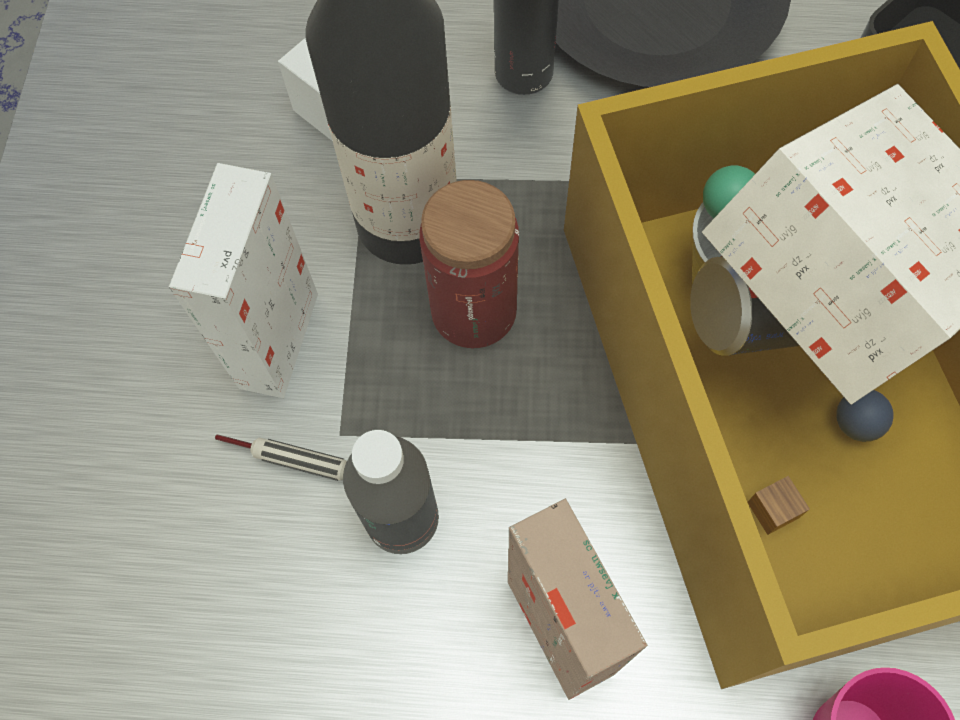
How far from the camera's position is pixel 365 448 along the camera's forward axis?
59.8cm

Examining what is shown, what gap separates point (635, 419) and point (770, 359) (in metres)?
0.13

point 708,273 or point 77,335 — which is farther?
point 77,335

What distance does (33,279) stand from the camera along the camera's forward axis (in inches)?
32.63

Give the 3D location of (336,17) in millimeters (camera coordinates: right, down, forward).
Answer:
(-85, -203, 591)

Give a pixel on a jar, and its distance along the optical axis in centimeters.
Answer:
(470, 262), 66.3 centimeters

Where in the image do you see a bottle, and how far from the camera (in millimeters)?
(391, 492), 615 millimeters

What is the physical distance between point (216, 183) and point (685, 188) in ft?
1.21

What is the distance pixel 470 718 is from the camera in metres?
0.69

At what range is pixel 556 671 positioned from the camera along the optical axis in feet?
2.23

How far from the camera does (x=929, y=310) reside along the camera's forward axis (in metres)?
0.54

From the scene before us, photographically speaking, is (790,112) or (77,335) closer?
(790,112)

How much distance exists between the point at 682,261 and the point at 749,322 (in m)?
0.19

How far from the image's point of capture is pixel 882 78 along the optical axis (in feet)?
2.38

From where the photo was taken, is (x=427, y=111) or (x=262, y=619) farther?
(x=262, y=619)

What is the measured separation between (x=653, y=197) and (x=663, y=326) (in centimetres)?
21.7

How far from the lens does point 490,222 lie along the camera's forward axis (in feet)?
2.20

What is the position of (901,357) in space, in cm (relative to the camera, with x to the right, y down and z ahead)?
(23.6, -0.1, 55.8)

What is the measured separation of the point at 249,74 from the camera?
905 millimetres
